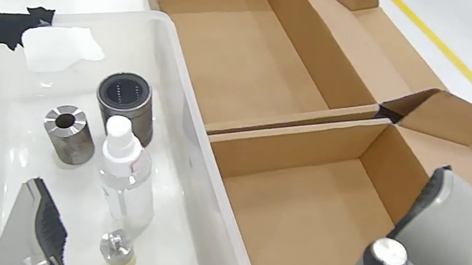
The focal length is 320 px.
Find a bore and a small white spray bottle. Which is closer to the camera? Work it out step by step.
Bore: pixel (65, 121), depth ≈ 31.4 cm
Small white spray bottle: pixel (125, 173), depth ≈ 22.6 cm
Depths: 22.6 < 31.4
Closer to the camera: small white spray bottle
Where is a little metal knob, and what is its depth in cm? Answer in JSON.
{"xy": [117, 249], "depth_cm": 25.2}
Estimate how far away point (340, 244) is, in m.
0.335
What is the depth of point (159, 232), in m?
0.315
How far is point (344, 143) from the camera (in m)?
0.360
